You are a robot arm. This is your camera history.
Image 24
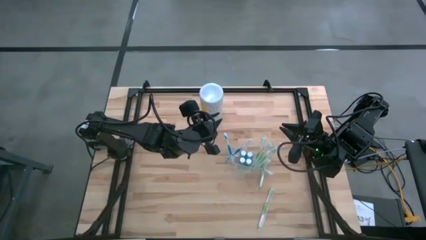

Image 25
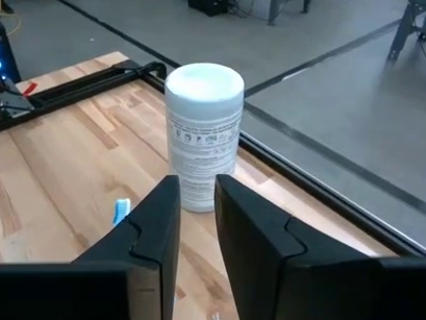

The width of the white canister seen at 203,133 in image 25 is four inches.
